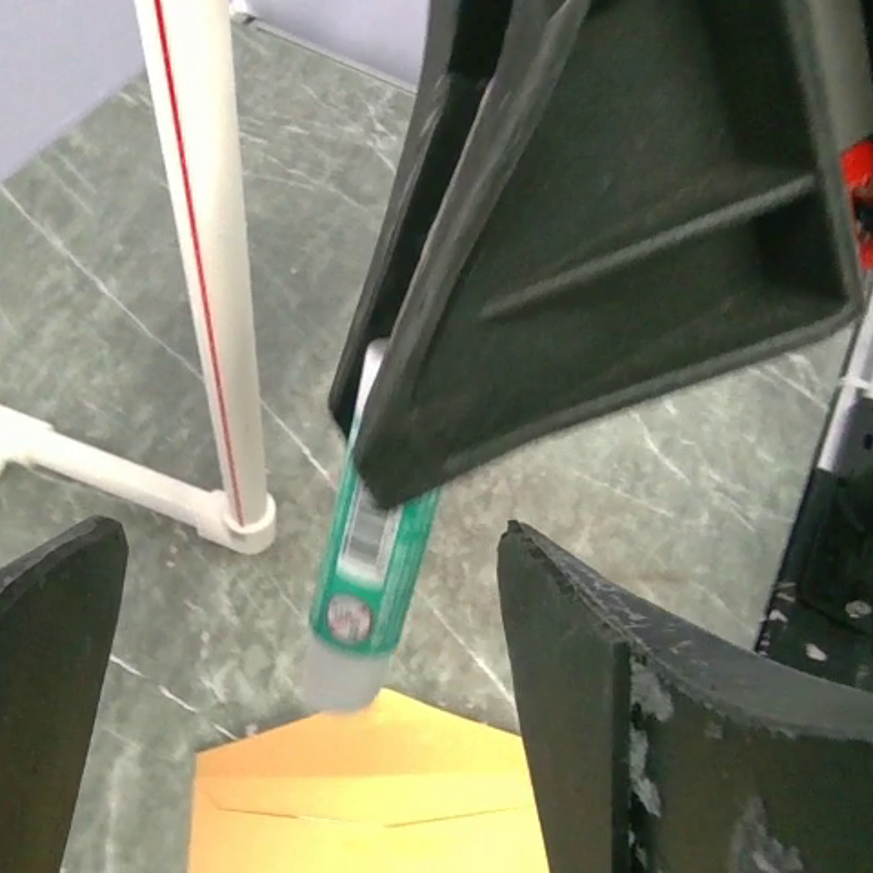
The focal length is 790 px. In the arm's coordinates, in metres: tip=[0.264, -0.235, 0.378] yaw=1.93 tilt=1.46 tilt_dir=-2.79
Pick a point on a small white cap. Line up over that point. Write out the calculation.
Small white cap: pixel (342, 677)
Spot straight below the gripper: (310, 544)
Offset right in the picture ≈ 0.007 m
Offset up in the picture ≈ -0.020 m
Picture right, in the arm's axes = (cos(yaw), sin(yaw)) = (cos(1.93), sin(1.93)) = (-0.352, 0.936)
Picture up, in the arm's axes = (-sin(yaw), cos(yaw)) = (-0.936, -0.352)
Move = offset right × picture right + offset up × picture up = 0.007 × (-0.352, 0.936) + (-0.020) × (-0.936, -0.352) = (0.016, 0.014) m
Goal = tip + move = (0.264, -0.235) + (0.016, 0.014) = (0.280, -0.221) m
Length of the move = √(0.016² + 0.014²) = 0.021 m
Lined up before moving (within 0.02 m)? 0.021 ≥ 0.02, so no
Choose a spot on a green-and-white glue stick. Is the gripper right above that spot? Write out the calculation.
Green-and-white glue stick: pixel (381, 537)
Spot straight below the gripper: (310, 544)
Offset right in the picture ≈ 0.012 m
Offset up in the picture ≈ -0.002 m
Picture right, in the arm's axes = (cos(yaw), sin(yaw)) = (cos(1.93), sin(1.93)) = (-0.352, 0.936)
Picture up, in the arm's axes = (-sin(yaw), cos(yaw)) = (-0.936, -0.352)
Move = offset right × picture right + offset up × picture up = 0.012 × (-0.352, 0.936) + (-0.002) × (-0.936, -0.352) = (-0.002, 0.012) m
Goal = tip + move = (0.264, -0.235) + (-0.002, 0.012) = (0.262, -0.223) m
Length of the move = √((-0.002)² + 0.012²) = 0.012 m
Lined up (within 0.02 m)? 0.012 < 0.02, so yes
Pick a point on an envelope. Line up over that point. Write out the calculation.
Envelope: pixel (381, 790)
Spot straight below the gripper: (310, 544)
Offset right in the picture ≈ 0.050 m
Offset up in the picture ≈ 0.011 m, after correcting for the viewing angle (in raw pixels, the point is below the landing spot)
Picture right, in the arm's axes = (cos(yaw), sin(yaw)) = (cos(1.93), sin(1.93)) = (-0.352, 0.936)
Picture up, in the arm's axes = (-sin(yaw), cos(yaw)) = (-0.936, -0.352)
Move = offset right × picture right + offset up × picture up = 0.050 × (-0.352, 0.936) + 0.011 × (-0.936, -0.352) = (-0.028, 0.043) m
Goal = tip + move = (0.264, -0.235) + (-0.028, 0.043) = (0.236, -0.192) m
Length of the move = √((-0.028)² + 0.043²) = 0.051 m
Lined up before moving (within 0.02 m)? 0.051 ≥ 0.02, so no
